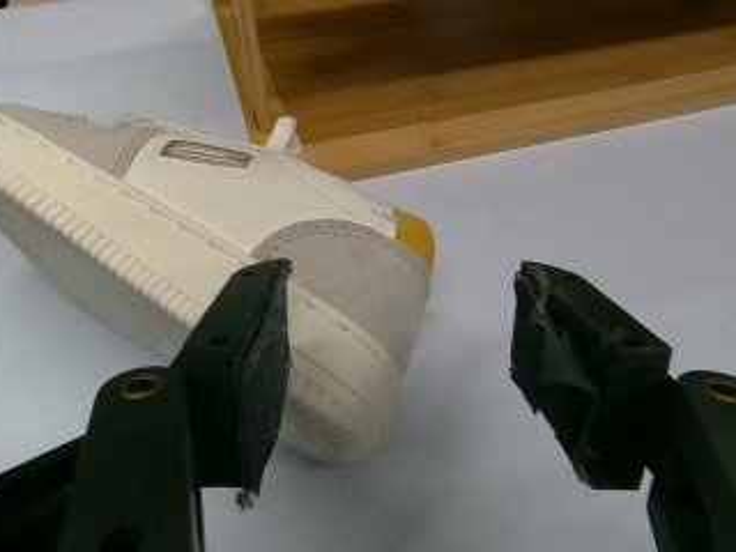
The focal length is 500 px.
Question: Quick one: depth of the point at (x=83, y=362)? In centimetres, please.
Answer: 16.4 centimetres

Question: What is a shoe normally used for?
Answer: It is worn to cover and protect the foot.

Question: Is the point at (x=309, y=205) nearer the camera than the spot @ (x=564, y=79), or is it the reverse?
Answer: the point at (x=309, y=205)

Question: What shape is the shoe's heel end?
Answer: Rounded

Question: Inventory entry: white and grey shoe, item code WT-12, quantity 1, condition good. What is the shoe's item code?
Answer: WT-12

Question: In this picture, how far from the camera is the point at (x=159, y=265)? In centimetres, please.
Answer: 12.0 centimetres

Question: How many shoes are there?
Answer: There is one shoe.

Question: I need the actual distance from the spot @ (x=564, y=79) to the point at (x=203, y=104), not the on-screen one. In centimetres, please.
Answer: 19.3 centimetres

